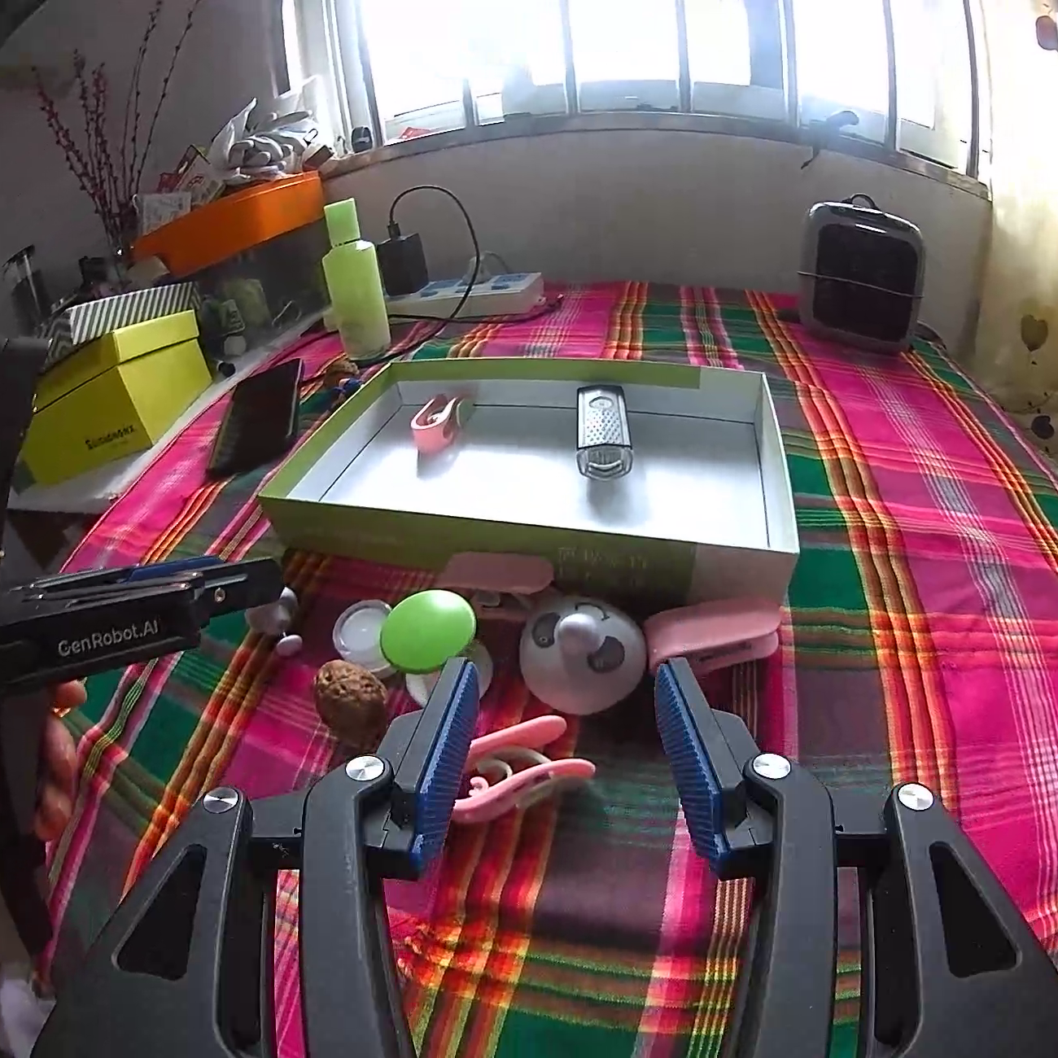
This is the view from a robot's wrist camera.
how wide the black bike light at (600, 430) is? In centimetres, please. 2.6 centimetres.
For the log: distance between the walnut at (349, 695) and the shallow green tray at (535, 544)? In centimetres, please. 8.5 centimetres.
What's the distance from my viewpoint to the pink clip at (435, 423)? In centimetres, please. 27.5 centimetres.
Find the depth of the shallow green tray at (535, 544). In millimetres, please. 185 millimetres.
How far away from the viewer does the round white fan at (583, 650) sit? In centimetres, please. 16.1 centimetres.
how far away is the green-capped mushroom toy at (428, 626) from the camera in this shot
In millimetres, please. 161 millimetres.
